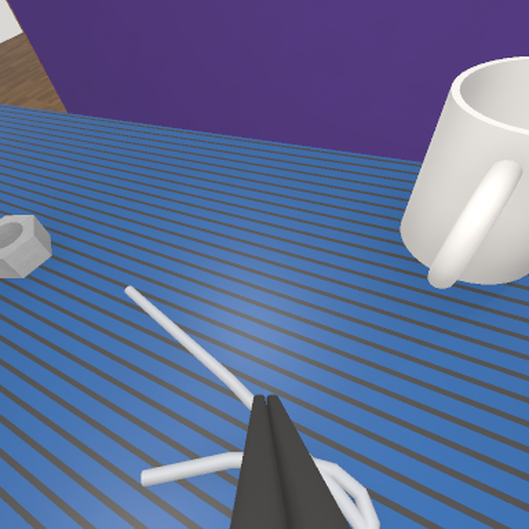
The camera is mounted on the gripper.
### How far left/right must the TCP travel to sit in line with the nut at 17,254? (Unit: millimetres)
Left 146 mm

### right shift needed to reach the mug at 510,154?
Yes

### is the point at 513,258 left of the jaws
No

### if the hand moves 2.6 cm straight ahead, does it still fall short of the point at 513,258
Yes

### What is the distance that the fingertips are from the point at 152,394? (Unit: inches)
2.4 in

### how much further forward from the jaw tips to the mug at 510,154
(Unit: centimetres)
1.6 cm

